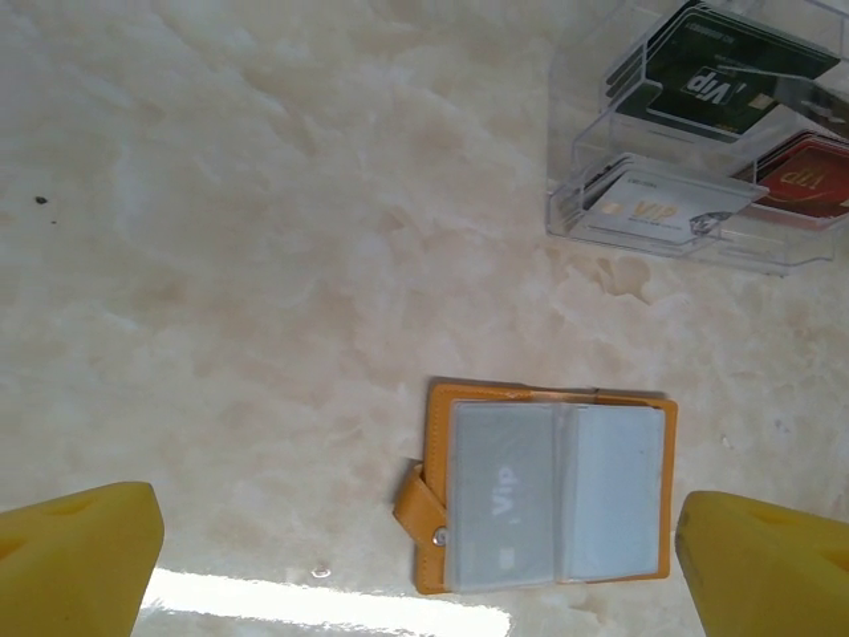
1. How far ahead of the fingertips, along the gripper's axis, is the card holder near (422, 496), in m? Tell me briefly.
Roughly 0.121 m.
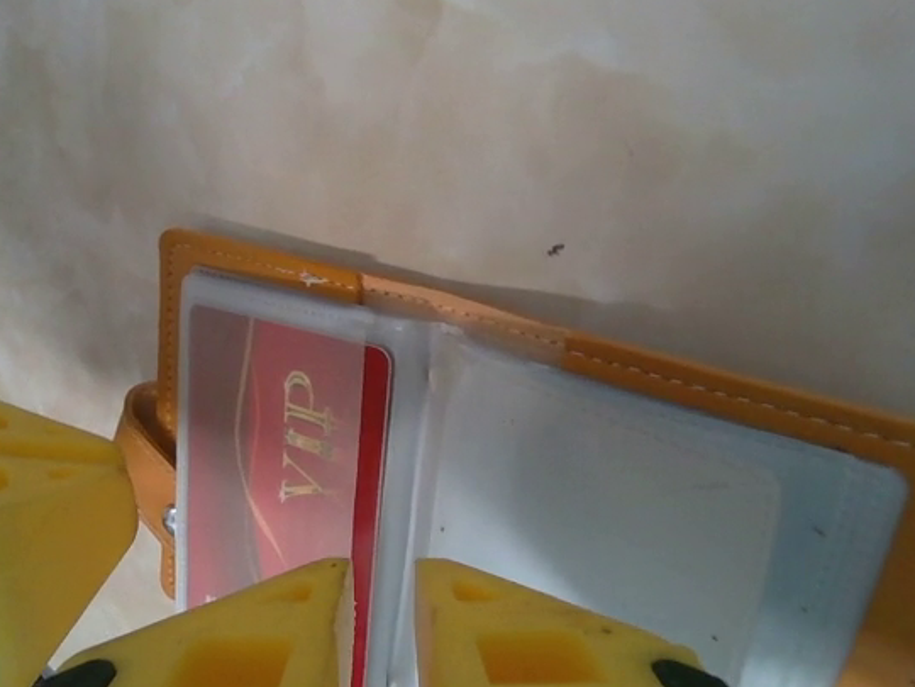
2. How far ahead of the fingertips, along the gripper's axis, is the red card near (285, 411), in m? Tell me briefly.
Roughly 0.049 m.
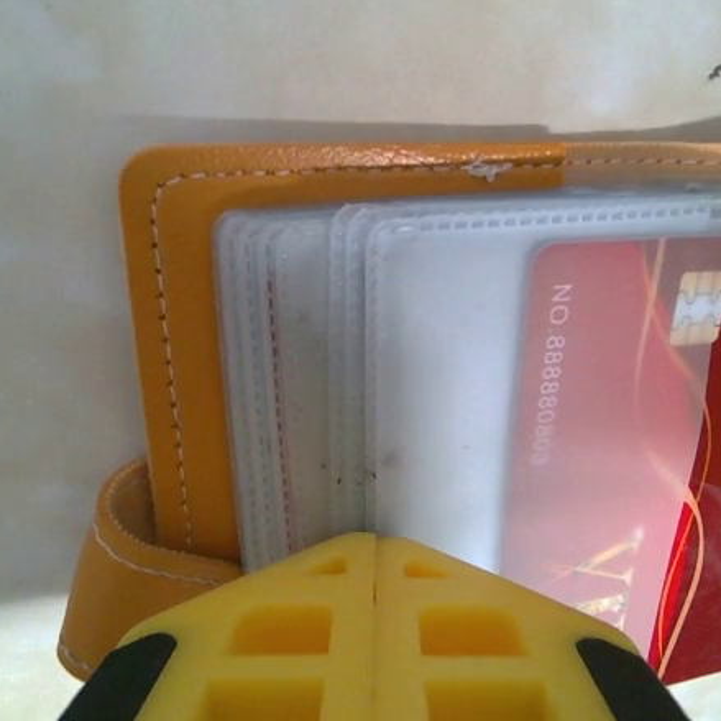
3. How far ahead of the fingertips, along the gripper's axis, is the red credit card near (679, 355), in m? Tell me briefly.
Roughly 0.012 m.
